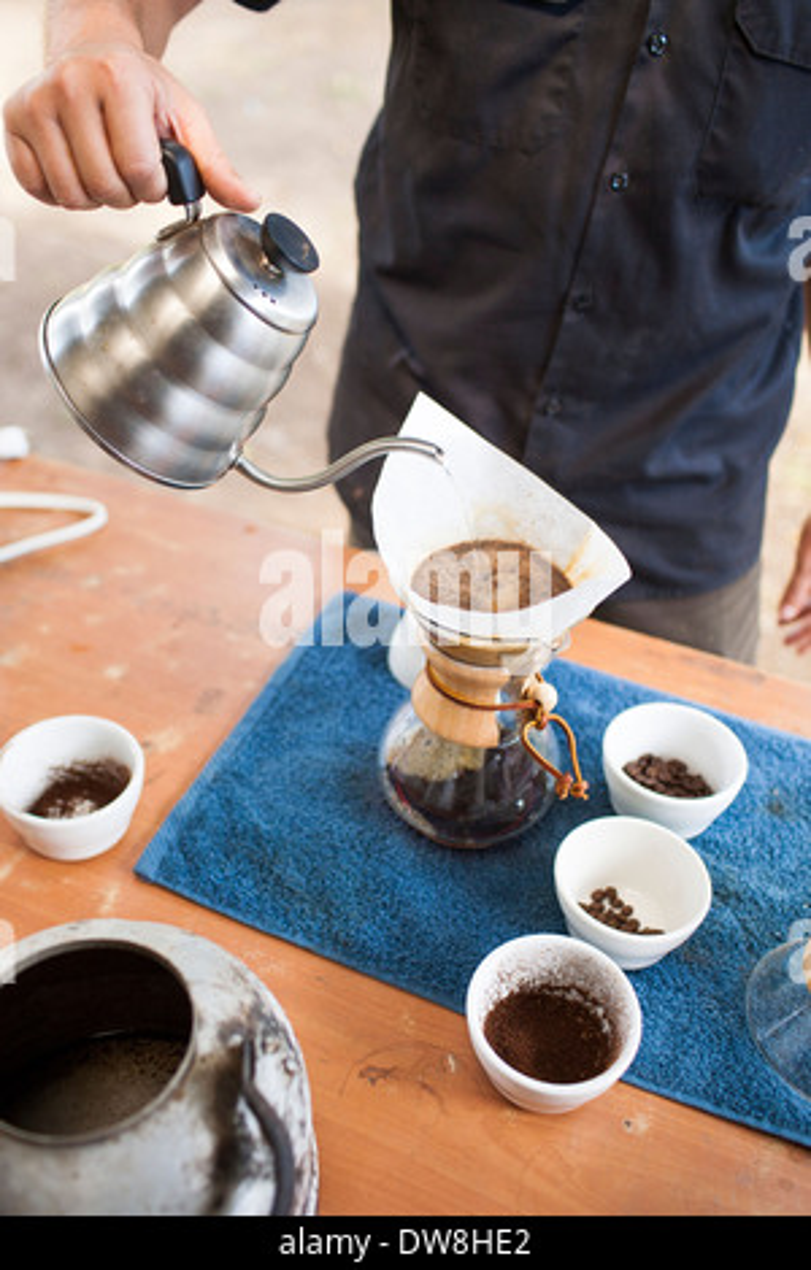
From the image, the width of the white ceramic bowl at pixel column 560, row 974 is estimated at 90 mm.
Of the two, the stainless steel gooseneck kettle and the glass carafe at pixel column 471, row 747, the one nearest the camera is the stainless steel gooseneck kettle.
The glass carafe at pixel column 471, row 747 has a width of 102 mm.
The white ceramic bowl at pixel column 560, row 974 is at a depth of 761 mm.
